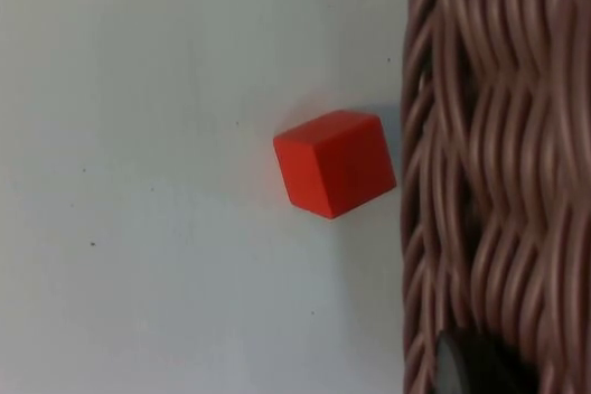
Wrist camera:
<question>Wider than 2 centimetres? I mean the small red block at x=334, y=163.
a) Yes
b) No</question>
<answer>a) Yes</answer>
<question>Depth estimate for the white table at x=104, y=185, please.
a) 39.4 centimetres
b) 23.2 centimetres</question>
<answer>b) 23.2 centimetres</answer>
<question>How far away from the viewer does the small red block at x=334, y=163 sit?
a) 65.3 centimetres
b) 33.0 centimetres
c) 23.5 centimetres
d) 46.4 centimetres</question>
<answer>c) 23.5 centimetres</answer>
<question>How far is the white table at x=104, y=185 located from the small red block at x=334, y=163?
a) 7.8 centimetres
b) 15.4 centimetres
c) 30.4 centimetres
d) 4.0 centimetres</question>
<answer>a) 7.8 centimetres</answer>
